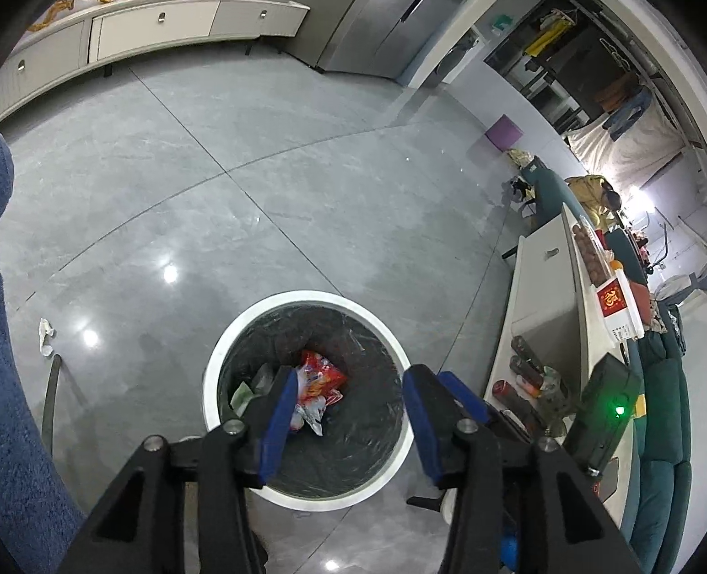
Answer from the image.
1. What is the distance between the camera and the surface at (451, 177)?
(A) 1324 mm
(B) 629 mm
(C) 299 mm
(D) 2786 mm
(A)
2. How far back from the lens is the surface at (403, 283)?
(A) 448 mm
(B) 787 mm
(B)
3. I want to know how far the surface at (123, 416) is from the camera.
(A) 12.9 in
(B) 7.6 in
(A)
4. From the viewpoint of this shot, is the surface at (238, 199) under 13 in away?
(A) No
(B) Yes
(A)
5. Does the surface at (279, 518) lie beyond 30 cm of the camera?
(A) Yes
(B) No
(A)
